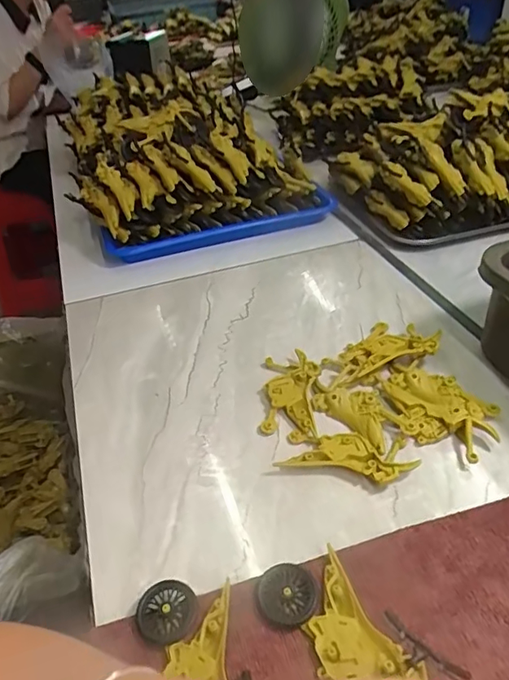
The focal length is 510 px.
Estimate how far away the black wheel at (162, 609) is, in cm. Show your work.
Edge pixels: (165, 580), (165, 647)
True span ≈ 4.2 cm
Apparent span = 647 - 580 = 67 px
Depth = focal length · true span / apparent span = 510 · 4.2 / 67 = 32.0 cm
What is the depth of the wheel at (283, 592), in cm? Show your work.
Edge pixels: (287, 563), (287, 629)
True span ≈ 4.1 cm
Apparent span = 629 - 563 = 66 px
Depth = focal length · true span / apparent span = 510 · 4.1 / 66 = 31.7 cm
